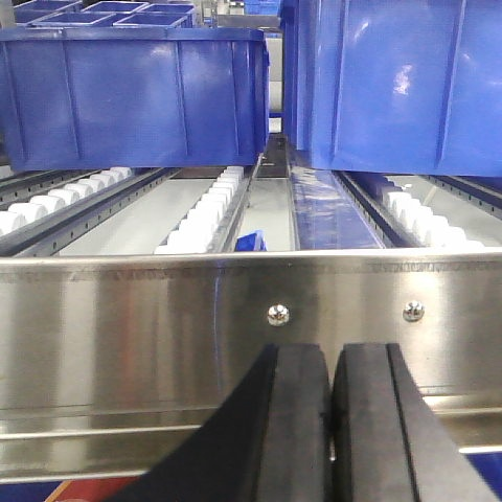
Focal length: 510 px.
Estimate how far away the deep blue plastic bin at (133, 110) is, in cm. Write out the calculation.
Physical size: about 17.4 cm
Edges: (133, 28), (133, 166)
Apparent size = 166 - 28 = 138 px
Depth = focal length * physical size / apparent size = 510 * 17.4 / 138 = 64.3 cm
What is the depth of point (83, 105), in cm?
64.1
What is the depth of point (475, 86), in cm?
46.7
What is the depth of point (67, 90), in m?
0.64
